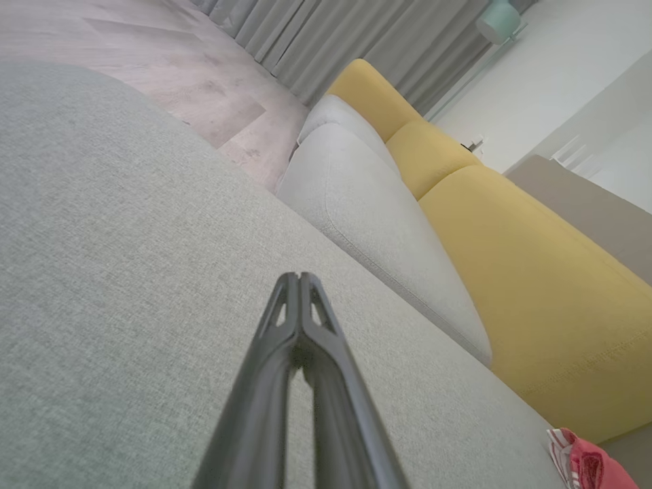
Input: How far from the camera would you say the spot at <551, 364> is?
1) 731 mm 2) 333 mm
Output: 1
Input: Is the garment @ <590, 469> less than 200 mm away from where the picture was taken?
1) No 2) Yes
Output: 1
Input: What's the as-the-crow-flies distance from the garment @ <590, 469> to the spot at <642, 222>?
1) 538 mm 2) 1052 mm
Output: 2
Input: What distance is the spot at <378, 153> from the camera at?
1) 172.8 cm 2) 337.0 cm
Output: 1
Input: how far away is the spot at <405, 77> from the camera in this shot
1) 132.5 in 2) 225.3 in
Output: 1
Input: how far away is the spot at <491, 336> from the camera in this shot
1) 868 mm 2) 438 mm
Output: 1
